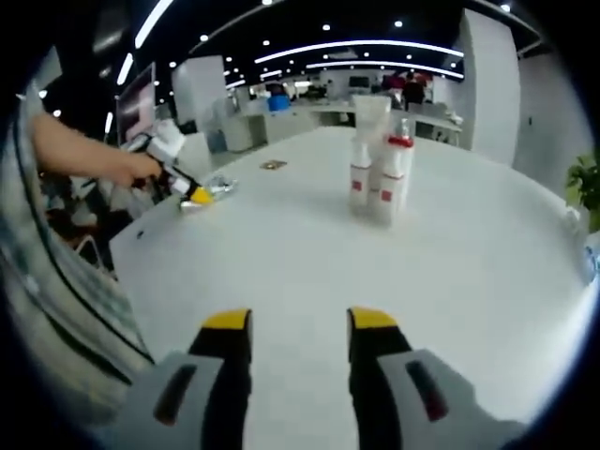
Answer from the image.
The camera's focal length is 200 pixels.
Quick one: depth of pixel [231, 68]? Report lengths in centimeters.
Around 391.5 cm.
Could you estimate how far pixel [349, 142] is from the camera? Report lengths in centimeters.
Around 70.5 cm.
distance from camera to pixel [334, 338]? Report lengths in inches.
Around 6.2 in.
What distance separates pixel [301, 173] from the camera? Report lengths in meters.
Around 0.468 m.
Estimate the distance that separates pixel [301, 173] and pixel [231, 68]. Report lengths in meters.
Around 5.724 m.
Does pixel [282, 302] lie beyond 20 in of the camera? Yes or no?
No.
